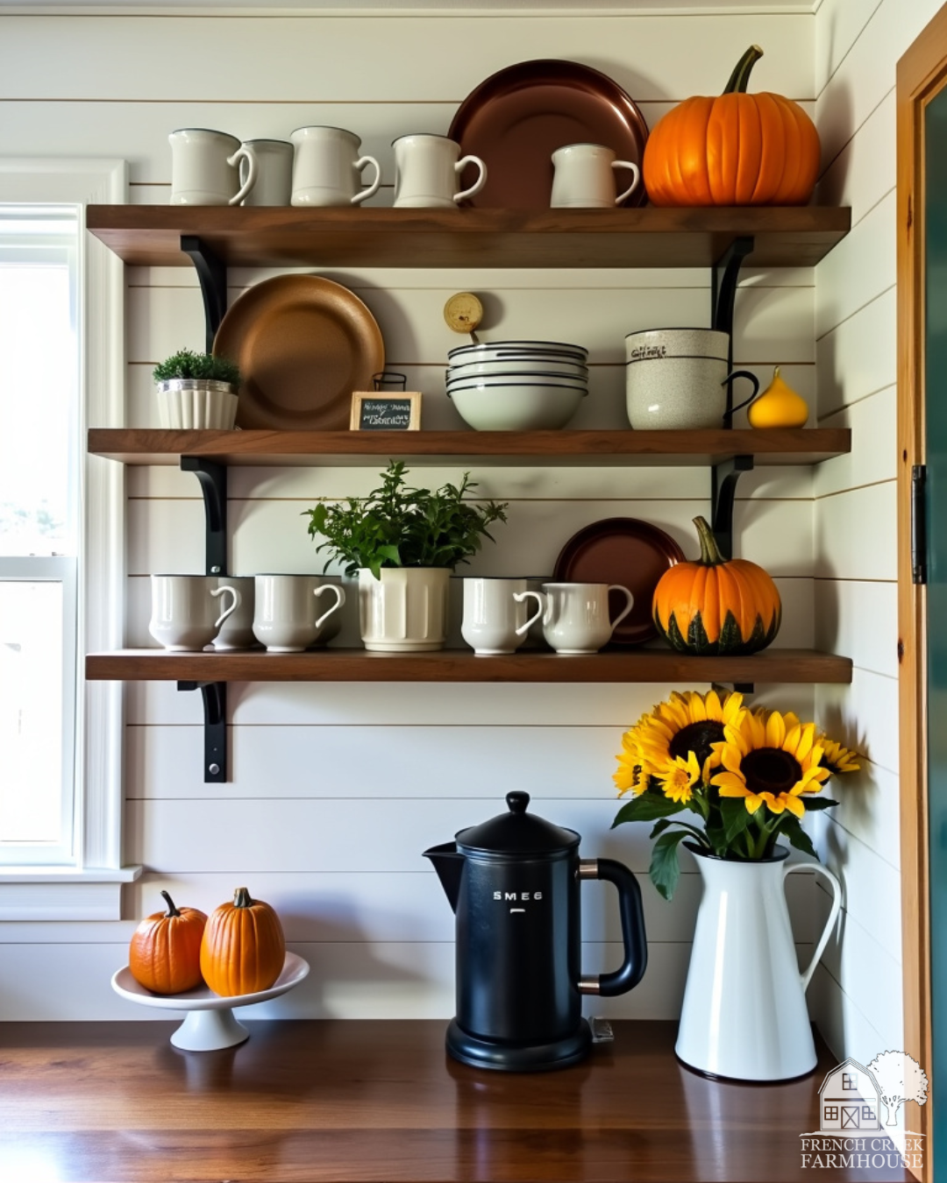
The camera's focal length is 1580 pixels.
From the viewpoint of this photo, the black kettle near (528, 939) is 69 in away.
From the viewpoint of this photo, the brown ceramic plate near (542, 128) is 75 in away.
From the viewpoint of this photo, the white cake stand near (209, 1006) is 70 in away.
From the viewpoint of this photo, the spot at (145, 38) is 76 in away.
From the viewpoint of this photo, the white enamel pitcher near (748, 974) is 68 in away.
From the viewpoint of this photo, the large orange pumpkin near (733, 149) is 69 in away.
